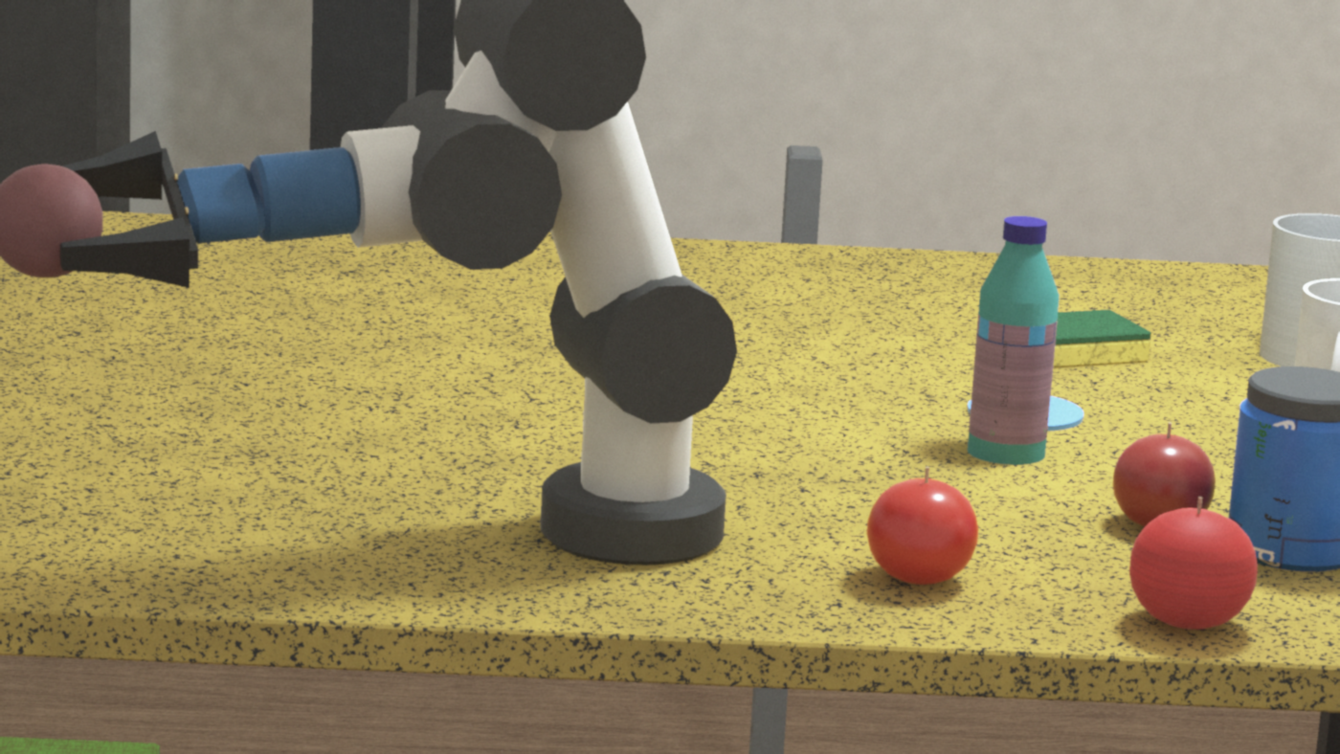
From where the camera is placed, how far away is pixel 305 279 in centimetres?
269.1

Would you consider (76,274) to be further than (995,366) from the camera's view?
Yes

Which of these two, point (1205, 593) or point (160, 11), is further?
point (160, 11)

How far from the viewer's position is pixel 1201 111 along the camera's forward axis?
5358 mm

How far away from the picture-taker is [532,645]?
1.950m

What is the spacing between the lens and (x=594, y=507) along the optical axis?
6.774ft

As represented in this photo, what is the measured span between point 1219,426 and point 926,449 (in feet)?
0.795

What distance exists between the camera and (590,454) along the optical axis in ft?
6.851

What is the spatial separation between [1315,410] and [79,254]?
781 mm

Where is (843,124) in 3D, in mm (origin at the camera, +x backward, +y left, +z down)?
(-5242, -277, -402)

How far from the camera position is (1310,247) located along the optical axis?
8.382ft

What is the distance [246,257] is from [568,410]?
48.1 cm

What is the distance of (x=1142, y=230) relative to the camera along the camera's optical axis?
212.51 inches

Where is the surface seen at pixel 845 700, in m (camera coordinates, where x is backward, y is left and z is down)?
(-4.261, -0.228, 0.420)

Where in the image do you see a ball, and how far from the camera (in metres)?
[45,217], 1.891 metres

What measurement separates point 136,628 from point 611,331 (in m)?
0.340

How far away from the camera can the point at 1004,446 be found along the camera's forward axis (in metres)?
2.306
